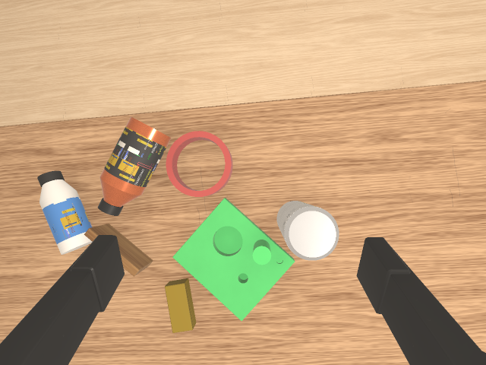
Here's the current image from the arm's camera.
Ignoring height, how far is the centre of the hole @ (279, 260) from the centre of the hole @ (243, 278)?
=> 6 cm
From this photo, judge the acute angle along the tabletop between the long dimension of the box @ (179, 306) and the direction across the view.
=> 80 deg
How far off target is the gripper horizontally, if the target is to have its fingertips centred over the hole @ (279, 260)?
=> 8 cm
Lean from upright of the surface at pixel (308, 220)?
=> 90 deg
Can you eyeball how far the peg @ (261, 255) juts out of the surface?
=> 4 cm
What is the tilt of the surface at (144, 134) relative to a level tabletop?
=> 17 deg
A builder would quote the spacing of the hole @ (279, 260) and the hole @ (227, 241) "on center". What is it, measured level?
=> 8 cm
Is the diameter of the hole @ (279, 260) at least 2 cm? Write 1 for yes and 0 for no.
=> 0
